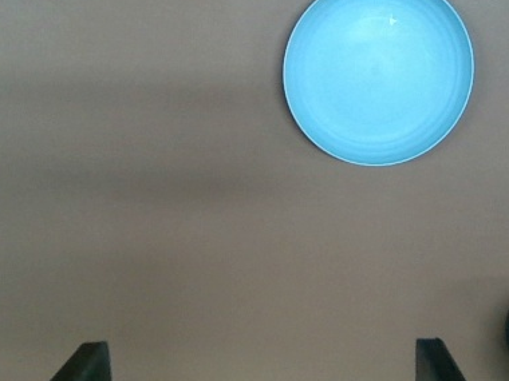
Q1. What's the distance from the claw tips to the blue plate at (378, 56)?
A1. 43.8 cm.

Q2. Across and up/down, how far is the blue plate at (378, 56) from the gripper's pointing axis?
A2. Right by 10.0 cm / up by 12.3 cm.

